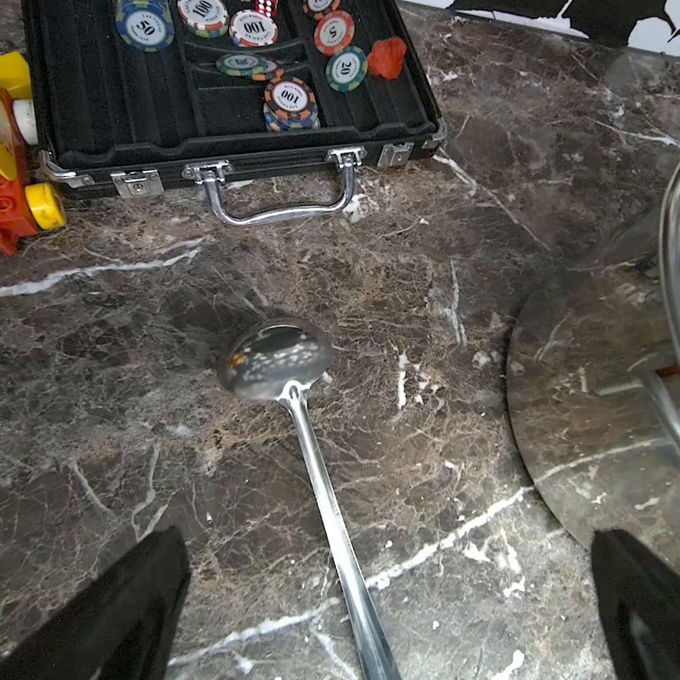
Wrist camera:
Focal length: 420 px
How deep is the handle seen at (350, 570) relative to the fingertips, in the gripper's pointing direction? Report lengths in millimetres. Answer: 99 millimetres
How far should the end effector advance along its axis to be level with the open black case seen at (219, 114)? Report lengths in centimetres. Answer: 30.5 centimetres
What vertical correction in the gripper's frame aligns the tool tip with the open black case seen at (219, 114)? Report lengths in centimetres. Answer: up by 6.6 centimetres
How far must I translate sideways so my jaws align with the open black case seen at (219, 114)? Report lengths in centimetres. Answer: left by 13.4 centimetres
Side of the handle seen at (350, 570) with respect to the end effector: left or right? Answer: left
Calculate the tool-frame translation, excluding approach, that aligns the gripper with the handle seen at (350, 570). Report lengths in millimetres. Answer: left by 22 millimetres, down by 159 millimetres
